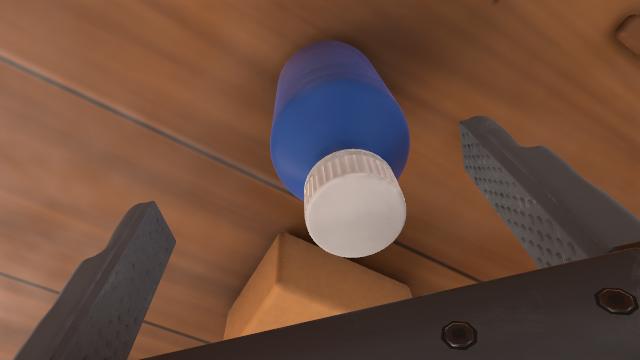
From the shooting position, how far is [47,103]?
215 mm

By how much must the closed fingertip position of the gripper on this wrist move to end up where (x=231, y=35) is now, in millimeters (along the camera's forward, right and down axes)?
(51, -39, -72)

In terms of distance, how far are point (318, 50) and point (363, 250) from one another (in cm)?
10.3

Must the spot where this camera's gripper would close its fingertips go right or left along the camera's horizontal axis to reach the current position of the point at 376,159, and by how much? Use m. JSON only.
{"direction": "right", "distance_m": 0.020}

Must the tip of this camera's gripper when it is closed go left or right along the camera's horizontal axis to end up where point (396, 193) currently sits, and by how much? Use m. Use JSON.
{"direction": "right", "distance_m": 0.024}

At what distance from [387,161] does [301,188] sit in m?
0.031

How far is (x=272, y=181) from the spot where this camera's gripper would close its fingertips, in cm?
9.4

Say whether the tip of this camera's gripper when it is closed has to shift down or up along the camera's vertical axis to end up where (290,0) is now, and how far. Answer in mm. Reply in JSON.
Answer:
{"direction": "up", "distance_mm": 86}

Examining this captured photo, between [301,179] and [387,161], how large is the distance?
0.097 feet

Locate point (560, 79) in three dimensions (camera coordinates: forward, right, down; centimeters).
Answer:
(22.3, 12.8, -5.3)

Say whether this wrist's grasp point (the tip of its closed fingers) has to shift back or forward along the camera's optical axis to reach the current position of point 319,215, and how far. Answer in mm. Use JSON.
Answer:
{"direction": "back", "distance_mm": 40}

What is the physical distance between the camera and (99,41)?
0.202m

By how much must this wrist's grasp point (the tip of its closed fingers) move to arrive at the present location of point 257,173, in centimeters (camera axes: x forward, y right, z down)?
(8.8, -3.2, -0.5)

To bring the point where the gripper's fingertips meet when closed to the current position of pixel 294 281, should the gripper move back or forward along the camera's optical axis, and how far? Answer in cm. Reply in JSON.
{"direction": "forward", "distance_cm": 7.1}

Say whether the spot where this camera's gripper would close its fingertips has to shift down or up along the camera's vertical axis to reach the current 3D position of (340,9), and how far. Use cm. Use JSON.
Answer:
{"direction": "up", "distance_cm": 8.3}

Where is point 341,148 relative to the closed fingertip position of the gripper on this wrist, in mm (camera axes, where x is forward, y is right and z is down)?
(-24, 11, -11)

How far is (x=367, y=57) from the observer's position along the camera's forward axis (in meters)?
0.212

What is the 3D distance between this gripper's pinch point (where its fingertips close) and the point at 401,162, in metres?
0.034

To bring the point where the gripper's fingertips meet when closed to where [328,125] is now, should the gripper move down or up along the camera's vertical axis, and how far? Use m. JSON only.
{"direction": "up", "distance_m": 0.019}

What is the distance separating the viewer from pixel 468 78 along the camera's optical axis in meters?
0.220
